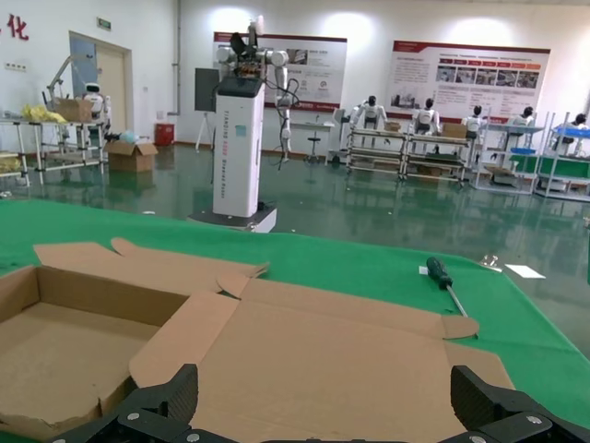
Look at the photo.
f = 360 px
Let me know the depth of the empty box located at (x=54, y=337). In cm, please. About 42 cm
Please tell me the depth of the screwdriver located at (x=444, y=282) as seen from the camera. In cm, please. About 64 cm
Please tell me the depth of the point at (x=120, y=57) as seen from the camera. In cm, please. About 594 cm
